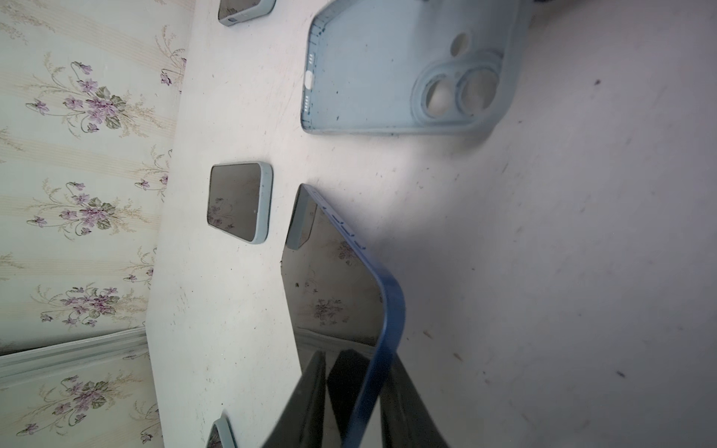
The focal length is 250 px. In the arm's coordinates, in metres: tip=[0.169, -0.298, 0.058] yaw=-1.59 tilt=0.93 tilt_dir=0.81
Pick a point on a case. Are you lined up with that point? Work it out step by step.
Case: pixel (368, 78)
Spot straight below the gripper: (351, 366)
Offset right in the image ≈ -0.027 m, ignoring height (the point only appears right of the landing spot because of the viewpoint)
Offset up in the image ≈ 0.141 m
Image right, in the arm's axes = (cos(yaw), sin(yaw)) = (cos(-1.59), sin(-1.59)) = (-0.019, -1.000)
Image up, in the arm's axes = (-sin(yaw), cos(yaw)) = (1.000, -0.019)
Move = offset right × image right + offset up × image up = -0.027 × (-0.019, -1.000) + 0.141 × (1.000, -0.019) = (0.142, 0.024) m
Goal = tip + move = (0.169, -0.298) + (0.142, 0.024) = (0.311, -0.274) m
Length of the move = √(0.142² + 0.024²) = 0.144 m
Lined up (within 0.02 m)? 0.144 ≥ 0.02, so no
